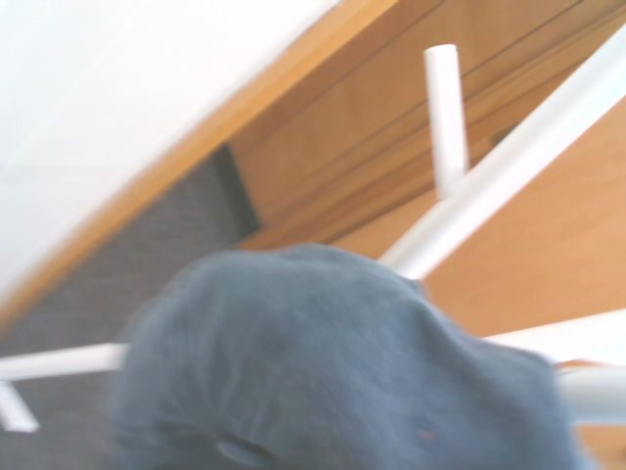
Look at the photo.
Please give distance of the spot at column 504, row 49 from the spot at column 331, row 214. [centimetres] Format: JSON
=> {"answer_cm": 72.1}
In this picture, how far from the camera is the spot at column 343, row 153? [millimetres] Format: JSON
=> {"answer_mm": 1890}
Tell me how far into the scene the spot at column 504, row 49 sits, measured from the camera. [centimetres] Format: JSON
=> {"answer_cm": 149.1}
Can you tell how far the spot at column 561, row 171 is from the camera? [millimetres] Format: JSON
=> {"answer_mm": 1271}
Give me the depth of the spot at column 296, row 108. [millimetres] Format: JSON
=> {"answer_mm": 2017}
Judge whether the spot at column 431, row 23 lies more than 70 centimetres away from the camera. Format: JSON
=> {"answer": true}
